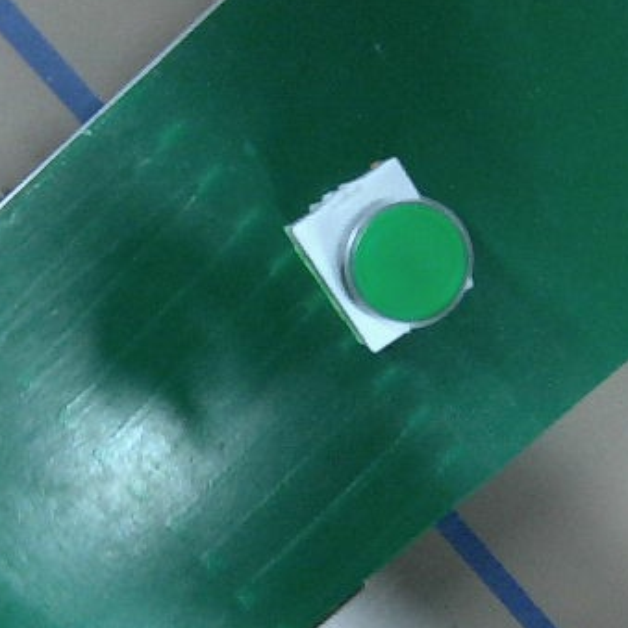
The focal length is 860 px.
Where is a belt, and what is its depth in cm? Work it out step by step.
Pixel: (169, 427)
Opposite edges: (161, 55), (515, 455)
Span in the image = √((515 − 161)² + (455 − 55)²) = 534 px
Real span ≈ 14.7 cm
Depth = focal length × real span / span in the image = 860 × 14.7 / 534 = 23.7 cm
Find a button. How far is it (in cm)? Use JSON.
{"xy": [393, 267], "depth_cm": 21.8}
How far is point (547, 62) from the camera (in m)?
0.229
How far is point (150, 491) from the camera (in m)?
0.245
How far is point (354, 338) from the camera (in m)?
0.240
